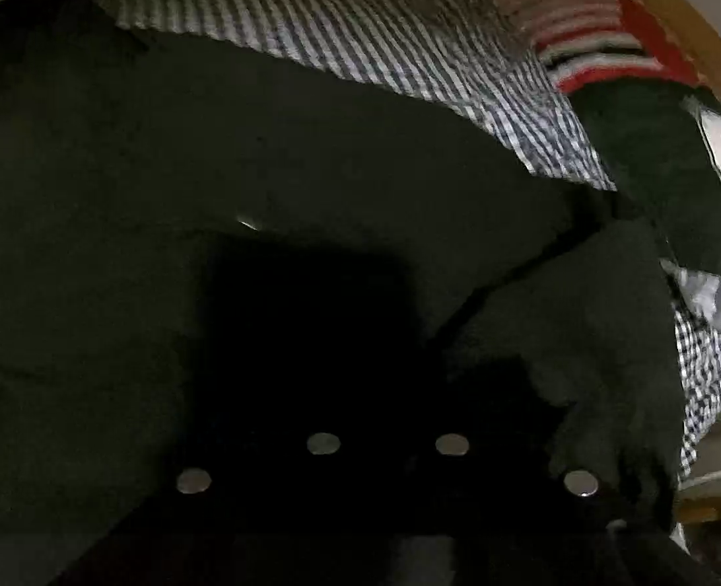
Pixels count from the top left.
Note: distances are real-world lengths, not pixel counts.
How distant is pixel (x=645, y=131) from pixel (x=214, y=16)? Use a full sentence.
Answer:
The estimated distance from pixel (x=645, y=131) to pixel (x=214, y=16) is 48.7cm.
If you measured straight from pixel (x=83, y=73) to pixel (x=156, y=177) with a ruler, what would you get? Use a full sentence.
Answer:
The distance separating pixel (x=83, y=73) and pixel (x=156, y=177) is roughly 10.4cm.
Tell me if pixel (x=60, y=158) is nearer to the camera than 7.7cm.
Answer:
No.
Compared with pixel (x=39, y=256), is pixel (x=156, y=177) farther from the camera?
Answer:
Yes.
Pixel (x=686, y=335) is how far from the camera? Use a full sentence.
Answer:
From where the picture was taken, pixel (x=686, y=335) is about 32.8cm away.
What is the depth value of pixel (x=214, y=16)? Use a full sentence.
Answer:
The estimated depth of pixel (x=214, y=16) from the camera is 27.1cm.
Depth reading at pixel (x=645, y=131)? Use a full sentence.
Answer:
The distance between the camera and pixel (x=645, y=131) comes out to 37.8cm.
